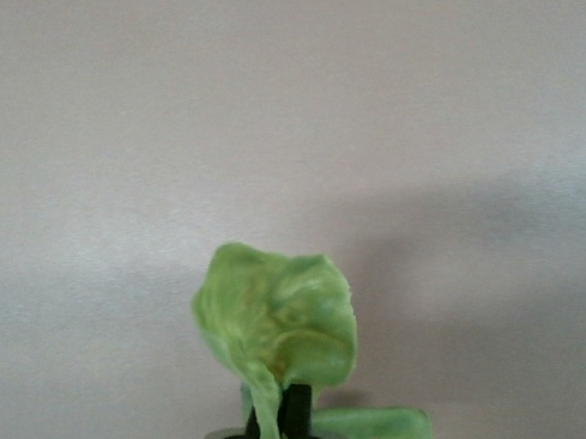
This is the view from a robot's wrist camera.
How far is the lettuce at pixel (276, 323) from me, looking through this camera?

14.5 cm

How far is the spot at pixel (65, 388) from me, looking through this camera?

23.1 cm

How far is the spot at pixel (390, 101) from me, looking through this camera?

22.4 cm

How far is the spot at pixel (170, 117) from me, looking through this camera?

23.2 cm

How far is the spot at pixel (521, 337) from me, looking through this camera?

21.4 cm

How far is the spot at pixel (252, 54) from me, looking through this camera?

23.0 cm

